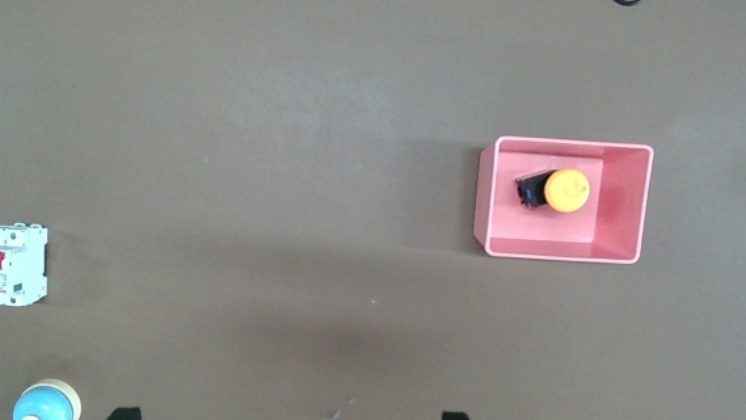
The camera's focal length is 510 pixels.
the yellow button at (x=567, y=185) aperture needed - 40 millimetres
